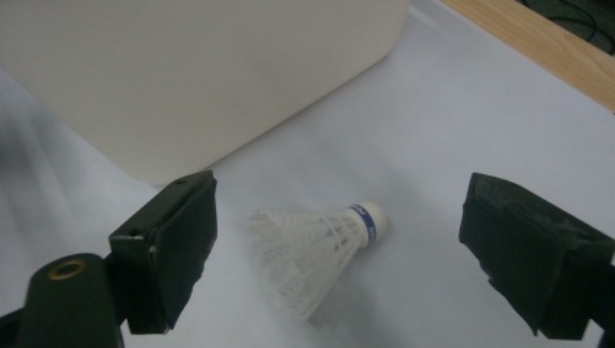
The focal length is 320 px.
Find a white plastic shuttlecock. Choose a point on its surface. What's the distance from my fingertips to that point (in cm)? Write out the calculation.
Where the fingertips would meet: pixel (331, 197), depth ~ 11.2 cm
White plastic shuttlecock: pixel (308, 242), depth ~ 15.0 cm
Ahead = object depth - fingertip depth = 15.0 - 11.2 = 3.8 cm
Right of the fingertips ~ -0.8 cm
Down from the fingertips ~ 2.4 cm
Distance = sqrt(ahead**2 + right**2 + down**2) = sqrt(3.8**2 + (-0.8)**2 + 2.4**2) = 4.6 cm
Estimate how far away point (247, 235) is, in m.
0.205
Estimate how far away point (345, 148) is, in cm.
23.6
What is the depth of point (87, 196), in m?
0.215
